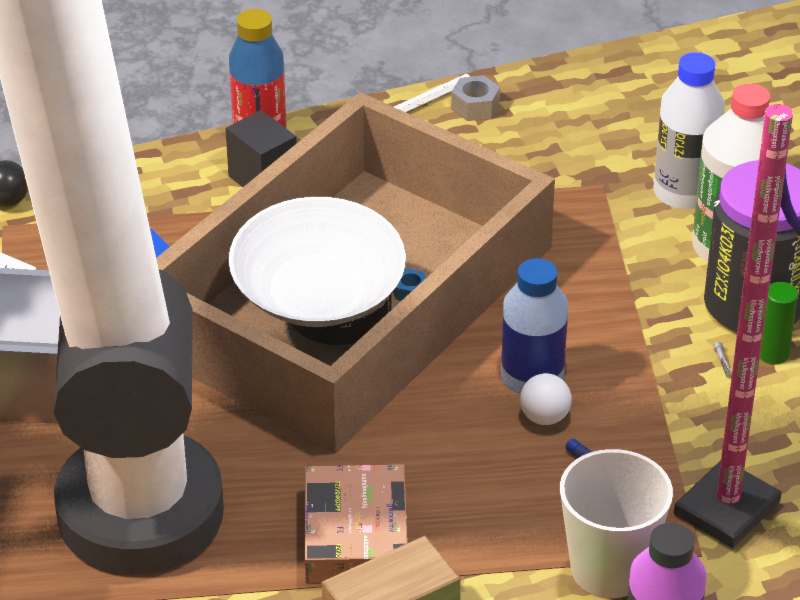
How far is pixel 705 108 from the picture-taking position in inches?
78.82

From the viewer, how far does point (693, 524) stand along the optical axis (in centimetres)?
178.8

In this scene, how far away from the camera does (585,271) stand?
200.5 centimetres

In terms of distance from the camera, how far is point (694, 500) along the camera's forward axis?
5.872ft

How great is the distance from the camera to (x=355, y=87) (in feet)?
10.64

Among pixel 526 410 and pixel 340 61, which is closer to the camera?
pixel 526 410

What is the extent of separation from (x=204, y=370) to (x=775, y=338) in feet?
1.48

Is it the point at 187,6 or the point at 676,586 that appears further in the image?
the point at 187,6

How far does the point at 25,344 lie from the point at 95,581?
0.26 meters

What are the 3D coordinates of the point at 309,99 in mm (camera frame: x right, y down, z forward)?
(-121, -268, 3223)

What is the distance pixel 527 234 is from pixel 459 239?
7.7 centimetres

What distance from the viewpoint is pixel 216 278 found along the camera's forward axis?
6.448ft

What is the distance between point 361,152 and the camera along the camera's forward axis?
6.829 feet

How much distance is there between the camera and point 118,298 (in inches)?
63.30

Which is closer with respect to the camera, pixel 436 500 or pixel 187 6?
pixel 436 500

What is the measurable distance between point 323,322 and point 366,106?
268 mm

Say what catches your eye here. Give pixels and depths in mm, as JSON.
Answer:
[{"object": "bottle", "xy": [256, 69], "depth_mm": 2060}, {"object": "ball", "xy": [545, 399], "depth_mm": 1843}]

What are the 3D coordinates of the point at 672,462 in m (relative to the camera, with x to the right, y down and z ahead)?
(0.208, 0.124, 1.840)
